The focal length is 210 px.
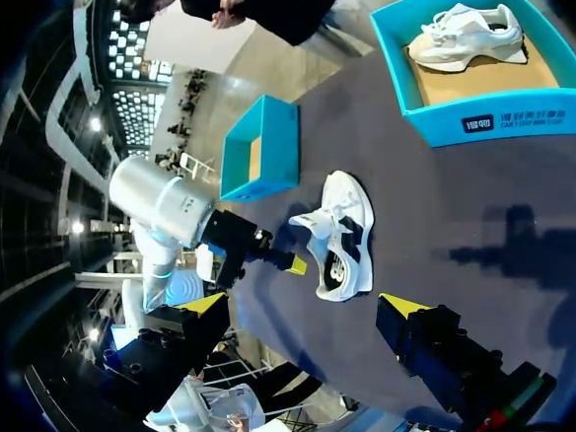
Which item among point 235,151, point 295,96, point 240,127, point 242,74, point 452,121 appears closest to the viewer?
point 452,121

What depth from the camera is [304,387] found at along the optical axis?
1201 mm

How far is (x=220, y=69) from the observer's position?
4.861m

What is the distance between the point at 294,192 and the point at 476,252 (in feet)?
1.754

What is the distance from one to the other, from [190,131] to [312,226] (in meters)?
8.008

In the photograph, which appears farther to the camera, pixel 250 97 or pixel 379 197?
pixel 250 97

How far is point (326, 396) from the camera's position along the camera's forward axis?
1.414 m

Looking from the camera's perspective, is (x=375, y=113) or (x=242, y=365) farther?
(x=242, y=365)

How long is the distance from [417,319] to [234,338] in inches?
160.56

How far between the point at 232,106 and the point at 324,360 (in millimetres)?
4475

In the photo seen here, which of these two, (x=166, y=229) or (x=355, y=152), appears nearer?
(x=166, y=229)

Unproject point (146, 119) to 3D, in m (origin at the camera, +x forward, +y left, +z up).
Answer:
(5.723, 5.263, 3.529)

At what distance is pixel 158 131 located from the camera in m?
5.956

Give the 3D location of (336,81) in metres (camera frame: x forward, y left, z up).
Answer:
(0.525, -0.140, 0.413)

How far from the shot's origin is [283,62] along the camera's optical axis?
2.342m

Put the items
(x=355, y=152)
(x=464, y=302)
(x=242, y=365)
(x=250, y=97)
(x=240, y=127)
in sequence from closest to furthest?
1. (x=464, y=302)
2. (x=355, y=152)
3. (x=240, y=127)
4. (x=242, y=365)
5. (x=250, y=97)

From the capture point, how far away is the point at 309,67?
6.166ft

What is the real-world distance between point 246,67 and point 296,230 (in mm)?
4459

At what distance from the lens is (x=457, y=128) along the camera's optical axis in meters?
0.223

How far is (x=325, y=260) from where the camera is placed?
1.450ft

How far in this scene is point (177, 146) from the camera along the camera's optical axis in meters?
6.544

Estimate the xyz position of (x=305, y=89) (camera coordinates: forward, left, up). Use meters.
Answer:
(1.915, -0.159, 1.353)

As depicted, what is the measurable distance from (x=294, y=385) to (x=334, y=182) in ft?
8.244
